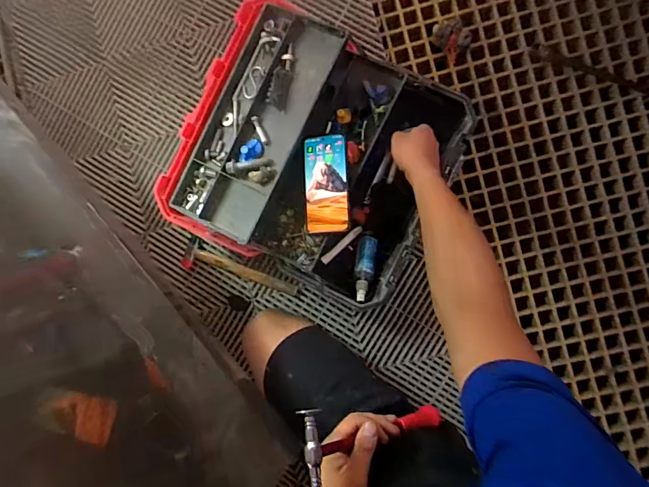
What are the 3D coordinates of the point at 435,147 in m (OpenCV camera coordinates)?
(0.173, -0.150, 0.646)

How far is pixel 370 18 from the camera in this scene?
0.836m

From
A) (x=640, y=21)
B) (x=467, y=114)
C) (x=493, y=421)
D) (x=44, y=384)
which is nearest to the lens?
(x=493, y=421)

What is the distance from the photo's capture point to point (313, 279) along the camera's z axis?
73.7 centimetres

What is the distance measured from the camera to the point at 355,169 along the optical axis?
0.706 meters

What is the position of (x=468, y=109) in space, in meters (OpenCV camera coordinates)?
(0.245, -0.227, 0.704)

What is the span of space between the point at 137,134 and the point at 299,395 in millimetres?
662

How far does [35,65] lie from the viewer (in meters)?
0.947

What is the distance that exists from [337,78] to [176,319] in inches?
18.02

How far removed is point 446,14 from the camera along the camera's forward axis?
0.856 meters

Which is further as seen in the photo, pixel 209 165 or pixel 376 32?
pixel 376 32

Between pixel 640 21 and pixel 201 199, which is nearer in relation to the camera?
pixel 201 199

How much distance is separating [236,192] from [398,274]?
36.4 centimetres

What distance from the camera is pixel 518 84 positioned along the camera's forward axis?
83.2 cm

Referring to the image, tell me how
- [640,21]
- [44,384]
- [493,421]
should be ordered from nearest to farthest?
[493,421] → [44,384] → [640,21]

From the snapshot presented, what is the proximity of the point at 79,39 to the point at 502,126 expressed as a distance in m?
0.938

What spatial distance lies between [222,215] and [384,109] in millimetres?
322

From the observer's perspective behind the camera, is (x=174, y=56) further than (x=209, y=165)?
Yes

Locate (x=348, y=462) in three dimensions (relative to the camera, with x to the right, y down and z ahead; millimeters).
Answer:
(27, 244, 461)

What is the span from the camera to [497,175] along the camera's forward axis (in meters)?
0.853

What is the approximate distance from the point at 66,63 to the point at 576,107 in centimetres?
109.8

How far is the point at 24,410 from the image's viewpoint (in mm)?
584

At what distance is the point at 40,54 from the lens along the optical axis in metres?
0.943
